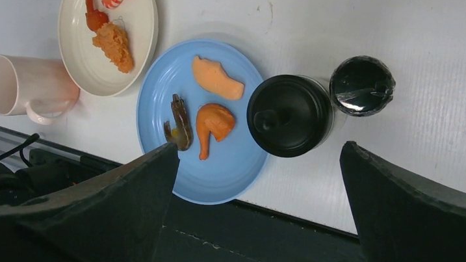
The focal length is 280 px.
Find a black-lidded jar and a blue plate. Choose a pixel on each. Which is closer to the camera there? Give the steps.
Black-lidded jar: pixel (290, 112), depth ≈ 20.1 cm
Blue plate: pixel (214, 179), depth ≈ 35.8 cm
Depths: 20.1 < 35.8
Closer to the camera: black-lidded jar
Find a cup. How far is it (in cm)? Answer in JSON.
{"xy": [32, 90], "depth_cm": 39.6}
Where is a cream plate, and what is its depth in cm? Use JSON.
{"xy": [93, 72], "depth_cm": 44.0}
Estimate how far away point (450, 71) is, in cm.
25.5
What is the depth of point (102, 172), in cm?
44.8
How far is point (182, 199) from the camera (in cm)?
39.1
